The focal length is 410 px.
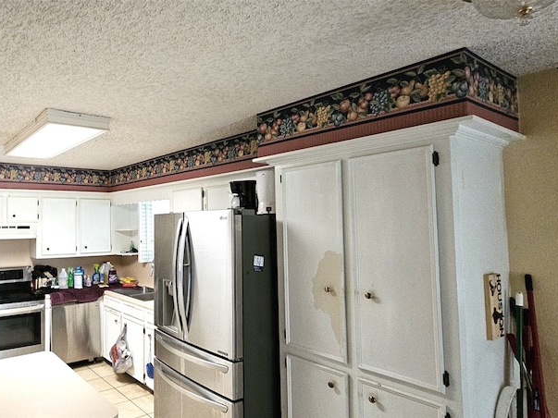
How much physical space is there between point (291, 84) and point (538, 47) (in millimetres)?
1112

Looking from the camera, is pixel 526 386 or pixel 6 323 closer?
pixel 526 386

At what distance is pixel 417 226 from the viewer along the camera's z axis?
6.14ft

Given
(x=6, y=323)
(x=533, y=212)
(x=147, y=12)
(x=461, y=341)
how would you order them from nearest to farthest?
(x=147, y=12)
(x=461, y=341)
(x=533, y=212)
(x=6, y=323)

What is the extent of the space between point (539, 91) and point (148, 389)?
160 inches

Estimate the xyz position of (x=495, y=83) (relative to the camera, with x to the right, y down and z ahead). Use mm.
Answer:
(1048, -607, 1995)

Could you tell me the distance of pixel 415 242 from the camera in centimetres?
188

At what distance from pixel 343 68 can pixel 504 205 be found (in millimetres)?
1101

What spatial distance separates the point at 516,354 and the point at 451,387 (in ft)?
1.58

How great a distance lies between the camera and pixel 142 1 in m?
1.31

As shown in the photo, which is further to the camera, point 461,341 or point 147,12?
point 461,341

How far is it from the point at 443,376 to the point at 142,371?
3.14 meters

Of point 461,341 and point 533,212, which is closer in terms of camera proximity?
point 461,341

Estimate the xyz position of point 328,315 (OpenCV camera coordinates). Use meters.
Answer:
(0.27, 0.58, 2.24)

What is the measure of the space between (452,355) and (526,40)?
53.5 inches

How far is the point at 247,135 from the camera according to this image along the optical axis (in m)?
3.24

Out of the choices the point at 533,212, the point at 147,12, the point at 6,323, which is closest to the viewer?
the point at 147,12

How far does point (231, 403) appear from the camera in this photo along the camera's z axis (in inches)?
91.7

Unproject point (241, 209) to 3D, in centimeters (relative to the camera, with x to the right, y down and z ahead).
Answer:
(-23, 0, 251)

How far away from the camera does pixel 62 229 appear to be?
15.7 ft

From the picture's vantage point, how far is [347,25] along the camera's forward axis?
151cm

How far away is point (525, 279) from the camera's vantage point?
6.80 ft

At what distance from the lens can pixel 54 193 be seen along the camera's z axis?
4758 millimetres
